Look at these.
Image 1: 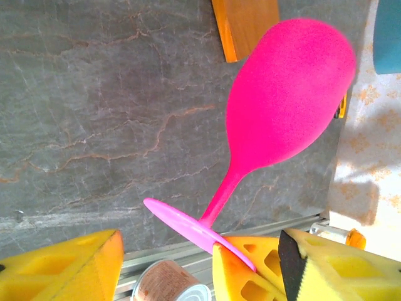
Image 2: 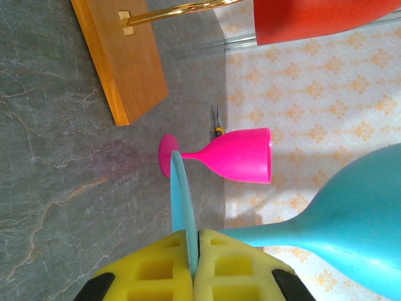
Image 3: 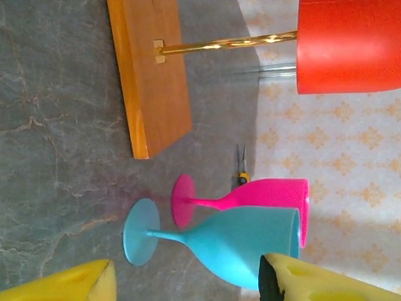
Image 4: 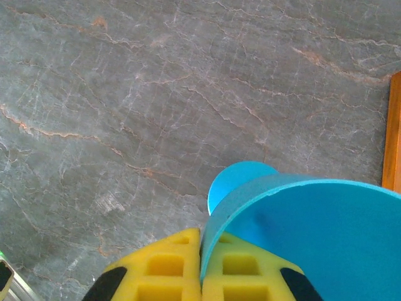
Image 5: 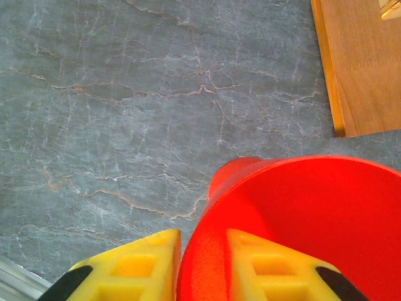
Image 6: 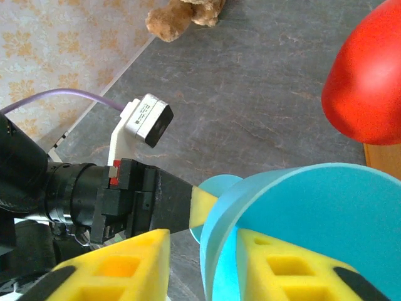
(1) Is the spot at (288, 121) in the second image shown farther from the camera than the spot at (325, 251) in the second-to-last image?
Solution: yes
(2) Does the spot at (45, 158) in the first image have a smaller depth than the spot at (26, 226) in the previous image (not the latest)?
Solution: yes
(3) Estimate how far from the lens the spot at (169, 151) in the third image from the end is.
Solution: 10.3 in
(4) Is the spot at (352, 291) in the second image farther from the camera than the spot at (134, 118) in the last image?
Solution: yes
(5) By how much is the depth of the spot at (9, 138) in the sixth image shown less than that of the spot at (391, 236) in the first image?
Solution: 19.2 in
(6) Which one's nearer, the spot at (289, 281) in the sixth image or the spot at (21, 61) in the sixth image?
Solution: the spot at (289, 281) in the sixth image
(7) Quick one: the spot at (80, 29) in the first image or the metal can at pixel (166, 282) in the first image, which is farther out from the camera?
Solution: the metal can at pixel (166, 282) in the first image
